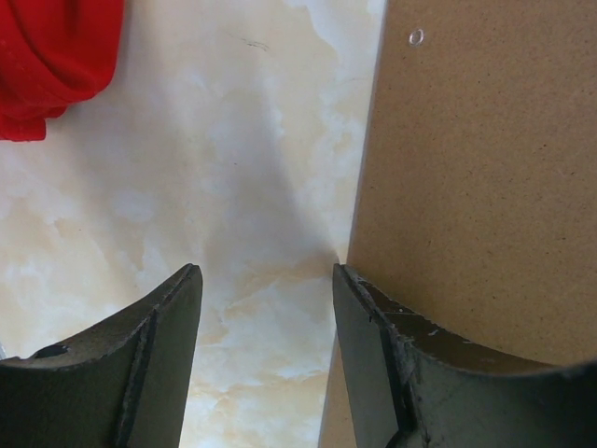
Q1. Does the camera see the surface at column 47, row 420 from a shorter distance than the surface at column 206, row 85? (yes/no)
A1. Yes

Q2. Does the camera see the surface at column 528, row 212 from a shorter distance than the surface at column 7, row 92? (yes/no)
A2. No

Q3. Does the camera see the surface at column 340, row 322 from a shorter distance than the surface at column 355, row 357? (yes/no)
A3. No

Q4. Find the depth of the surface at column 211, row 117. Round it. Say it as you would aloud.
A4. Fourteen centimetres

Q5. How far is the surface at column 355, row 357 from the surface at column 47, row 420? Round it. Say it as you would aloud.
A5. Nine centimetres

